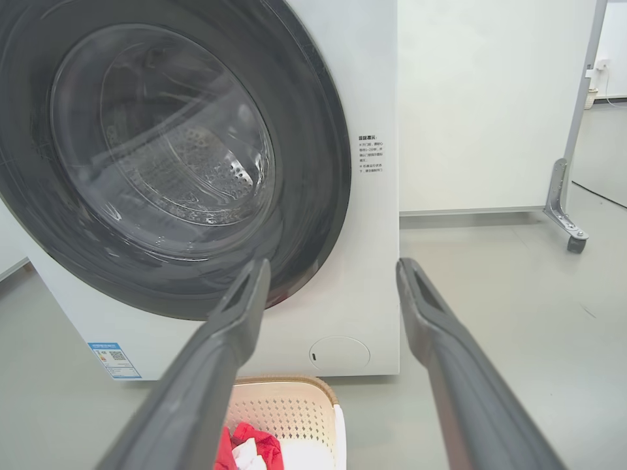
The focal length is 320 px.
Prompt: How much distance separates the camera from pixel <307, 300>?
Response: ~20.6 inches

Prompt: How much distance separates the camera from pixel <505, 232>?
Response: ~40.5 inches

Prompt: How much distance separates the camera from pixel <449, 213>?
Response: ~41.4 inches

